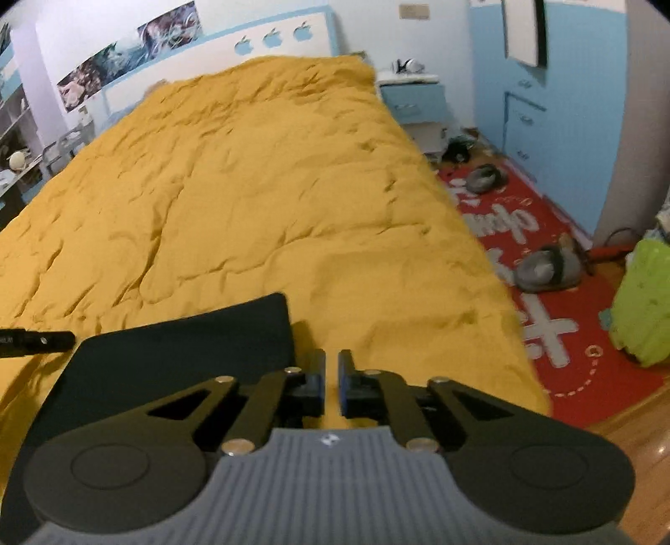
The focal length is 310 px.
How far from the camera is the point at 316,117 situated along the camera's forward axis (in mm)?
644

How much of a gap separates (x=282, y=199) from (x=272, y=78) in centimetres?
98.6

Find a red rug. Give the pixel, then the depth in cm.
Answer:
(578,336), 70.6 cm

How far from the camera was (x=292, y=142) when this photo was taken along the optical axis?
0.524 m

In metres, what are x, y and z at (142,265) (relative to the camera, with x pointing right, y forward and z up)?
(-0.233, 0.334, 0.021)

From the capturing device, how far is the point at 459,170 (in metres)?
1.452

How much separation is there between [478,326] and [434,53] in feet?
6.131

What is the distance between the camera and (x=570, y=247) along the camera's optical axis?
3.051 ft

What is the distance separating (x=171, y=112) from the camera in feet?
3.639

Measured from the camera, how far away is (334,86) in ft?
3.148

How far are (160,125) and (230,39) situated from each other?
0.740 metres

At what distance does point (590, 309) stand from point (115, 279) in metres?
1.188

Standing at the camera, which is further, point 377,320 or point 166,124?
point 166,124

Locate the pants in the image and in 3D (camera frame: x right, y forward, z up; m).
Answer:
[184, 348], at (-0.086, 0.164, -0.039)

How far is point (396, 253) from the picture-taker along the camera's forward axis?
0.876 ft

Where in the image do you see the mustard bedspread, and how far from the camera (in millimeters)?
(251, 201), 374 millimeters

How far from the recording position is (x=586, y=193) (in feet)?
2.772

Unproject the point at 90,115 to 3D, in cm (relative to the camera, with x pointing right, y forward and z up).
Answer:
(-174.9, 150.7, 120.0)

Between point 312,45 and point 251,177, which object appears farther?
point 312,45

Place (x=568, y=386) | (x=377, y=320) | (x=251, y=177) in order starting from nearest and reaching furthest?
(x=377, y=320) → (x=251, y=177) → (x=568, y=386)
